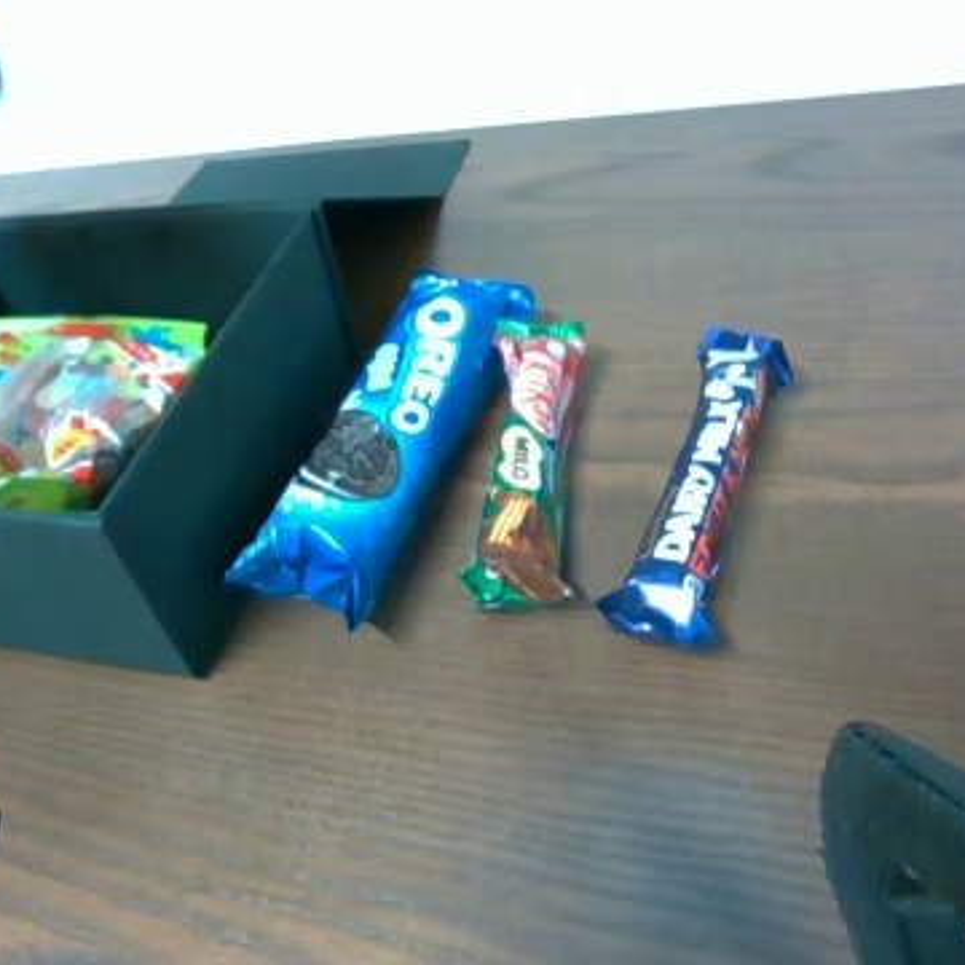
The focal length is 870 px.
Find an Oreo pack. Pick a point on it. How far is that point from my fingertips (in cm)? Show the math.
Where the fingertips would meet: pixel (386, 798), depth ≈ 9.5 cm
Oreo pack: pixel (323, 550), depth ≈ 27.3 cm
Ahead = object depth - fingertip depth = 27.3 - 9.5 = 17.8 cm
Right of the fingertips ≈ -2.0 cm
Down from the fingertips ≈ -1.2 cm
Distance = sqrt(ahead^2 + right^2 + down^2) = sqrt(17.8^2 + (-2.0)^2 + (-1.2)^2) = 18.0 cm
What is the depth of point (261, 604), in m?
0.312
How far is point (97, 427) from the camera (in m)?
0.358
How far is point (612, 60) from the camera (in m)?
0.540
